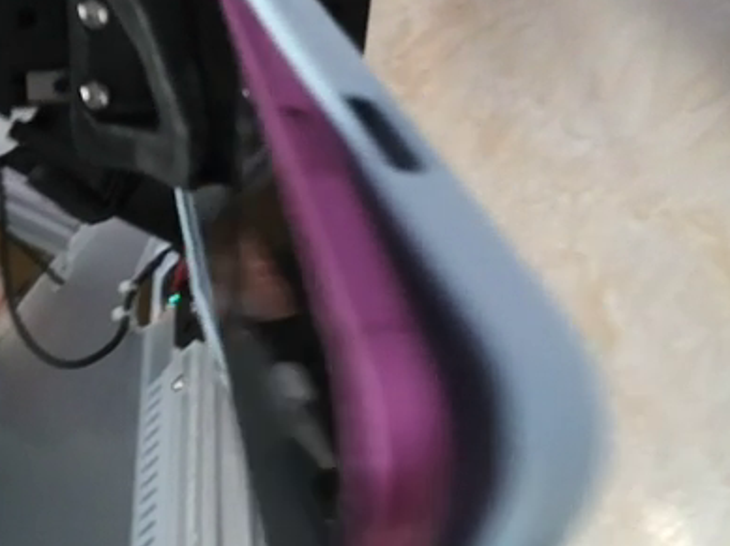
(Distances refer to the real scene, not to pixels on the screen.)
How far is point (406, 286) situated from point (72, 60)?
0.489 feet

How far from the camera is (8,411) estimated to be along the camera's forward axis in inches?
32.37

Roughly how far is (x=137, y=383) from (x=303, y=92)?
515mm

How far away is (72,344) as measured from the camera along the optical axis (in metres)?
0.754

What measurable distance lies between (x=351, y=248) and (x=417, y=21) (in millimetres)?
446

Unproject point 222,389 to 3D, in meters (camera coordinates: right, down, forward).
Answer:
(-0.078, 0.064, 0.516)

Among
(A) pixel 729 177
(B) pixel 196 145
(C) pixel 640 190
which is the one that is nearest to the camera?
(B) pixel 196 145

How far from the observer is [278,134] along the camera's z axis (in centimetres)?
12.1

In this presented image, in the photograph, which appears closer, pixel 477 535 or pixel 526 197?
pixel 477 535

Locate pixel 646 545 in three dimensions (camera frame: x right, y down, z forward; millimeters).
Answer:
(83, 80, 272)

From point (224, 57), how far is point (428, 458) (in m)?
0.105

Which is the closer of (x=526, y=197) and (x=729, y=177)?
(x=729, y=177)

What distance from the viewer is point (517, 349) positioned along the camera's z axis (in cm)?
9.2

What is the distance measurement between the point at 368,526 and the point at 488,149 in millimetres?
343

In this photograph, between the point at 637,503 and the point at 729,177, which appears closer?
the point at 637,503

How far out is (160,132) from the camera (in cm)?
18.9

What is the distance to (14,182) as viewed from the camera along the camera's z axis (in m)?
0.832

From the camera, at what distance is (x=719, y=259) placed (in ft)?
0.970

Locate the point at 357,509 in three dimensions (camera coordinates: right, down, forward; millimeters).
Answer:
(-1, 23, 92)

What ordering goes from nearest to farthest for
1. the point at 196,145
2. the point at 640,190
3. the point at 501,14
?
the point at 196,145
the point at 640,190
the point at 501,14

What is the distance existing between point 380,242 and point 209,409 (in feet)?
1.403

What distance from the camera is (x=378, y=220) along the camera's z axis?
0.358ft

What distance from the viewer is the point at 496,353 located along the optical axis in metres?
0.092
